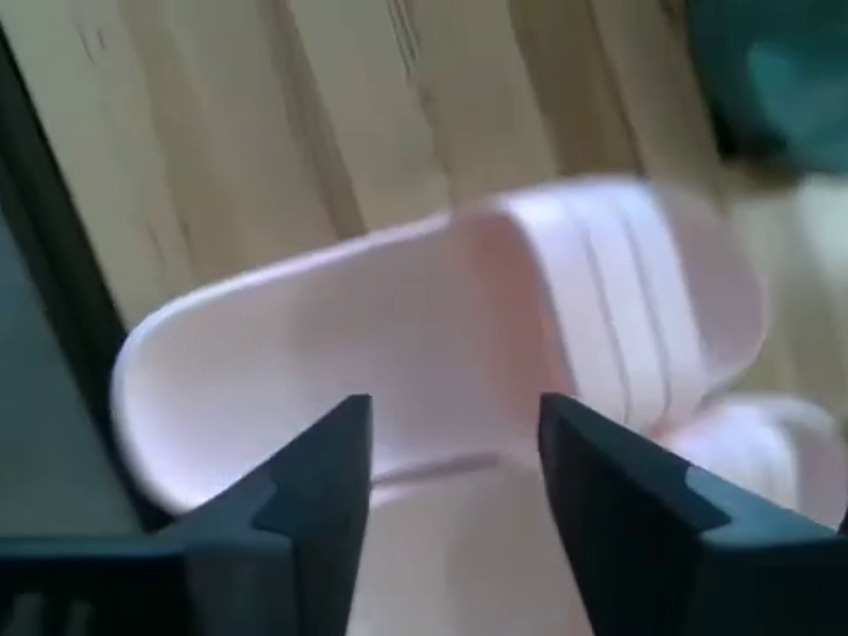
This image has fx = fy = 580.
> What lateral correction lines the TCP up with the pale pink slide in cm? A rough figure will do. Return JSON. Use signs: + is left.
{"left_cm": -5}
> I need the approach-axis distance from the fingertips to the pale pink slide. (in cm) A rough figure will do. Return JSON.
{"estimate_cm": 10}
